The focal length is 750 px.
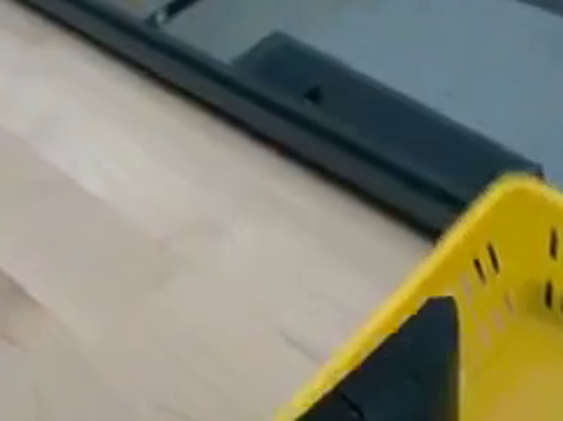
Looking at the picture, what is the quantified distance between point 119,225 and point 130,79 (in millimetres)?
101

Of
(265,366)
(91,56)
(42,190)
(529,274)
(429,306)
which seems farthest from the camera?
(91,56)

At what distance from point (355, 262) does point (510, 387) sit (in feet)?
0.261

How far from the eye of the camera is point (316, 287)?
28.8cm

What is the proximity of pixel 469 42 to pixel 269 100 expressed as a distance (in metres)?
1.433

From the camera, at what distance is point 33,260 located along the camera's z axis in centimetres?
34.2

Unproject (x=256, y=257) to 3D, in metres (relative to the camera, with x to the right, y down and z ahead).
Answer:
(-0.009, 0.019, 0.307)

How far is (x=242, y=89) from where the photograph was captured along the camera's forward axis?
35.1 centimetres

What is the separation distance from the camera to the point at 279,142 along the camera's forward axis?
0.334 meters

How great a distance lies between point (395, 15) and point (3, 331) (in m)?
1.619

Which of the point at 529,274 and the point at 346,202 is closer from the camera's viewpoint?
the point at 529,274

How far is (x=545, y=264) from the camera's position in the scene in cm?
22.9

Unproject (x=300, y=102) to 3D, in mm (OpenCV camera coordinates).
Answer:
(9, -48, 335)

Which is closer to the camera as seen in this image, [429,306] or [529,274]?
[429,306]

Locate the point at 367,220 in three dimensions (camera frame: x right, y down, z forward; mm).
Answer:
(35, 4, 301)

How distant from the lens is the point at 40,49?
0.452 meters

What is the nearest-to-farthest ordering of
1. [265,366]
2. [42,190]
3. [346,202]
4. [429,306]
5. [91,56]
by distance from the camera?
[429,306] → [265,366] → [346,202] → [42,190] → [91,56]

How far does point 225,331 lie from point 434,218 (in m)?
0.088

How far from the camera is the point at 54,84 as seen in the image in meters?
0.425

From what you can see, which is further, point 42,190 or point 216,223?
point 42,190

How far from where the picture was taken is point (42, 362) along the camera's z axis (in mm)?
305

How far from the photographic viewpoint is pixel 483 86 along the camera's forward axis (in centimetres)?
155.1

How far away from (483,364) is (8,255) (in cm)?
21.2
